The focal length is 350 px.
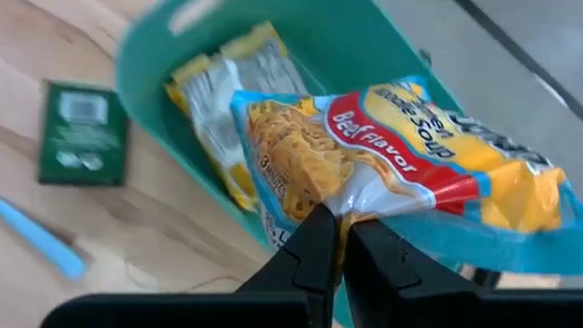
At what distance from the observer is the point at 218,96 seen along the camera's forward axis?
0.988 ft

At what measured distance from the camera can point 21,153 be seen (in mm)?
294

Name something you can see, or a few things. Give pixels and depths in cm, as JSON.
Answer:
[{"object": "yellow packet", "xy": [221, 91], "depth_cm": 30.1}, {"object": "Beef Flavor ramen packet", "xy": [419, 156], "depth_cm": 11.0}, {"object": "teal bin", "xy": [289, 4], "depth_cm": 30.8}]

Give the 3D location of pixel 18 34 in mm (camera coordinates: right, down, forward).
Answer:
(-228, -108, 301)

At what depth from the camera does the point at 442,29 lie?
1506mm

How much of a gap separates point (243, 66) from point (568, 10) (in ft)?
7.205

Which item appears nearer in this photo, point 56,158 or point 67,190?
point 56,158

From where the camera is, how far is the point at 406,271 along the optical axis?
0.064 meters

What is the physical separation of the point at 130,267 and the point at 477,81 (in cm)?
164.2

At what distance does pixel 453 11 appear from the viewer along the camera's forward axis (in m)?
1.535

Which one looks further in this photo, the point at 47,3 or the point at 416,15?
the point at 416,15

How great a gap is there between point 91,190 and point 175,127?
0.088m

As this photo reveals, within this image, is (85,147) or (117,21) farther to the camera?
(117,21)

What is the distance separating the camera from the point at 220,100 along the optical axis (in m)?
0.300

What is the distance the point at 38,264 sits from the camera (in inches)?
11.44

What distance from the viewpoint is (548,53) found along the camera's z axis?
1681 mm

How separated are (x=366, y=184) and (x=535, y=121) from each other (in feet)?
6.303

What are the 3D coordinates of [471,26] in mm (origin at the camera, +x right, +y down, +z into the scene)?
(834, -638, 1558)
